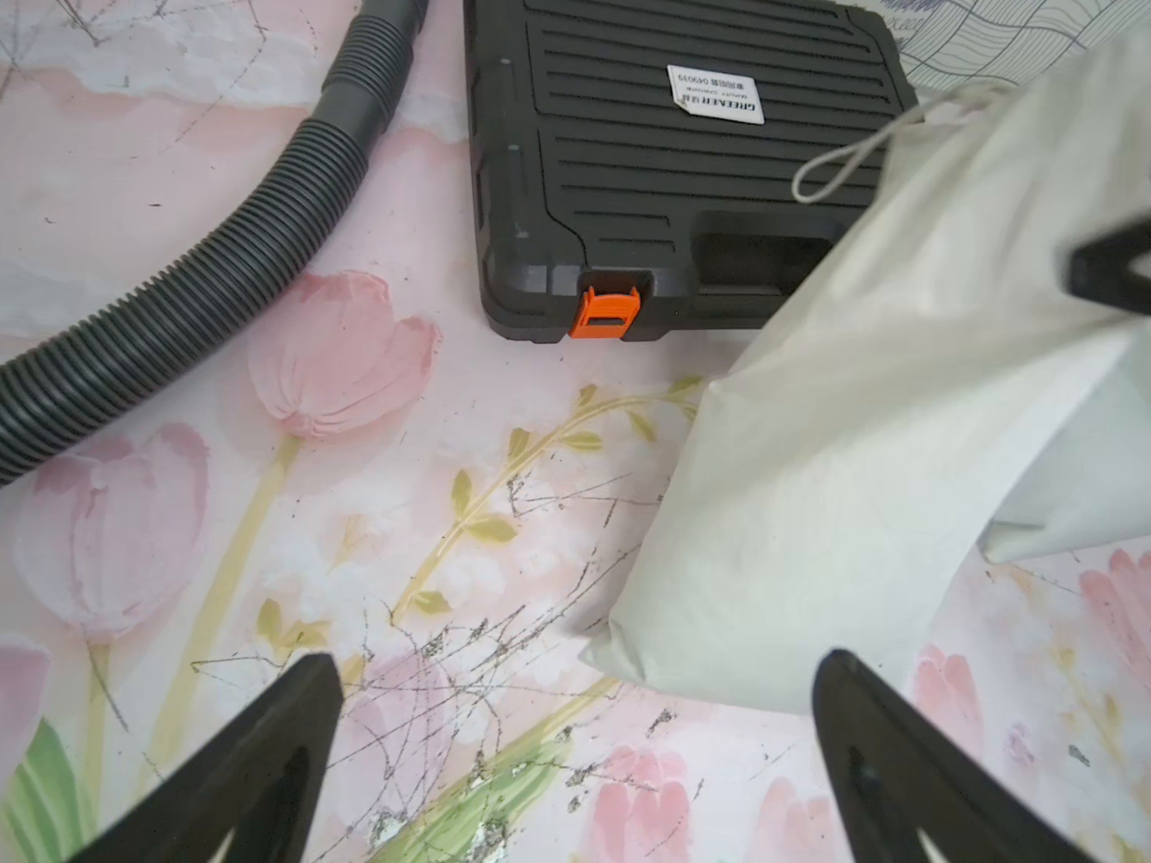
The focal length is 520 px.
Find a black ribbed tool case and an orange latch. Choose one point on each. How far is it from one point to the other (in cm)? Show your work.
Black ribbed tool case: pixel (644, 228), depth ~ 31.5 cm
Orange latch: pixel (609, 312), depth ~ 31.6 cm
Gap in the image plane ~ 5.2 cm
Depth gap = 31.6 - 31.5 = 0.1 cm
Distance = sqrt(gap in the image plane**2 + depth gap**2) = sqrt(5.2**2 + 0.1**2) = 5.2 cm
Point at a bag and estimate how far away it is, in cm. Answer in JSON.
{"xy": [877, 425], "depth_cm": 20.6}
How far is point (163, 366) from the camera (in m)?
0.276
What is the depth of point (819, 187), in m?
0.364
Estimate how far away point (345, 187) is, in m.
0.334
